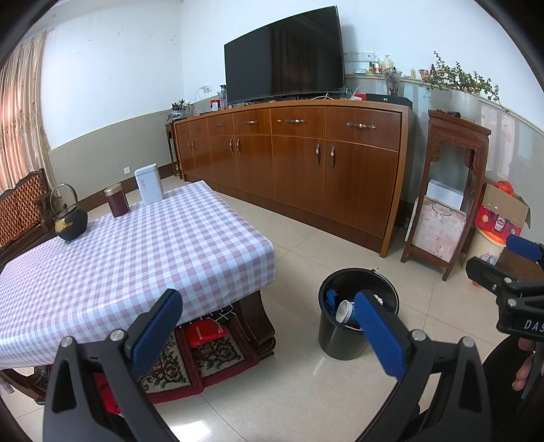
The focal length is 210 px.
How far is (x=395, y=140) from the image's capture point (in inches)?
27.59

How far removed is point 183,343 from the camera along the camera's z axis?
1.750ft

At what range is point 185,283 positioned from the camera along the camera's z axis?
1.066 feet

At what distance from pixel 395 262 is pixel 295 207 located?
70.1cm

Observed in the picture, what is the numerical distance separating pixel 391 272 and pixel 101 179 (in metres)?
3.074

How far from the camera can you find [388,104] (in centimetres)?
64.2

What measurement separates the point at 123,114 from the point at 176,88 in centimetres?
83.7

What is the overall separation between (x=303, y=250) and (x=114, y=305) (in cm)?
94.2

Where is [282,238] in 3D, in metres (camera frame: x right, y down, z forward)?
(0.099, 0.038, 1.204)

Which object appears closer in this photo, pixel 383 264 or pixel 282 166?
pixel 383 264

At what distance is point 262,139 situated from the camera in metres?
1.244

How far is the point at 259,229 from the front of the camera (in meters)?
1.304

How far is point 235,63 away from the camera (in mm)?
1382

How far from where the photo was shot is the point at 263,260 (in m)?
0.386

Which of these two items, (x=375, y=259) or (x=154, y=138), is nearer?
(x=375, y=259)

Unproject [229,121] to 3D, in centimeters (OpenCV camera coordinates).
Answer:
(-26.8, -81.9, 138.4)

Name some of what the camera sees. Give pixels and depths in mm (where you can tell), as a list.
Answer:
- low table (136, 258): 379 mm
- black kettle (69, 221)
- white box (149, 184): 607 mm
- maroon tin (117, 200): 559 mm
- bucket (343, 340): 481 mm
- cup (344, 310): 537 mm

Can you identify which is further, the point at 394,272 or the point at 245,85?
the point at 245,85
